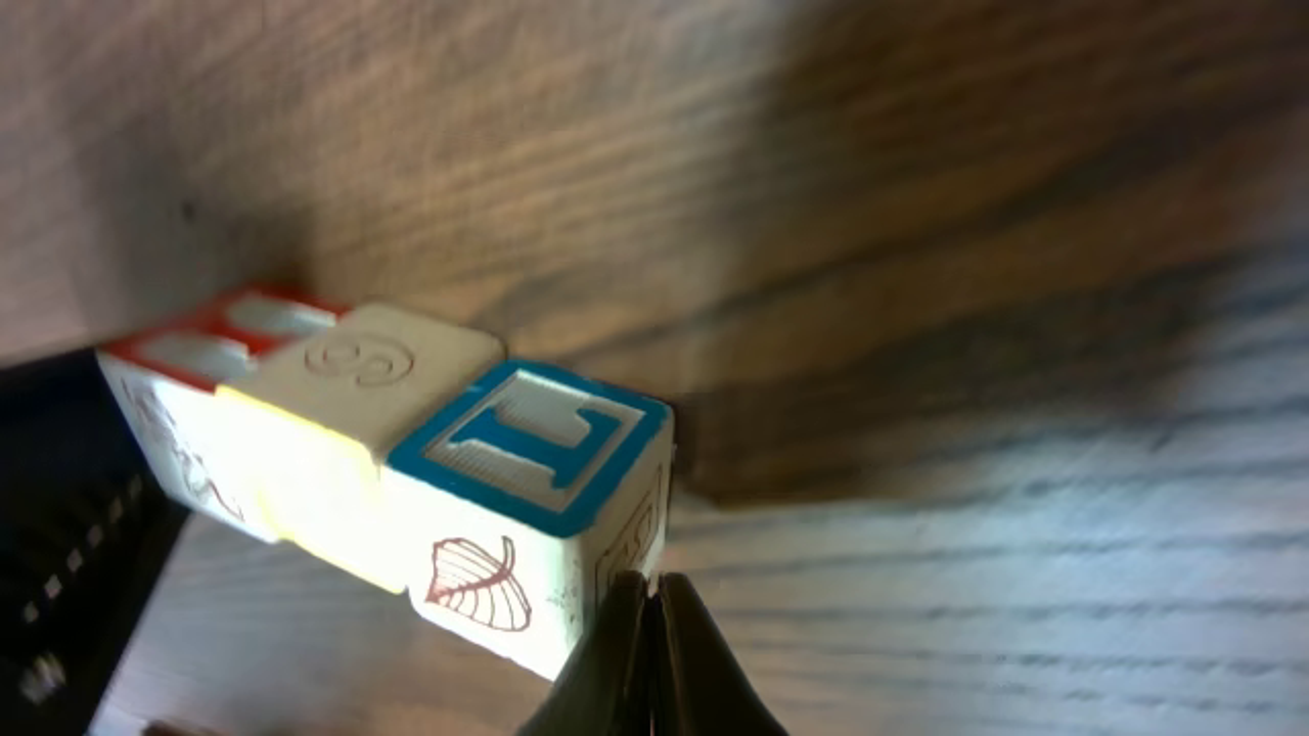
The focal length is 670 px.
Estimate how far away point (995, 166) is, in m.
0.07
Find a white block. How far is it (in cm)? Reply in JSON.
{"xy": [524, 481], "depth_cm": 8.3}
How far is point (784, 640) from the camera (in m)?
0.11
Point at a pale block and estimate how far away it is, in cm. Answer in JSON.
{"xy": [166, 366], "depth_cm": 10.2}
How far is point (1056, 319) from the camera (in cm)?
7.0
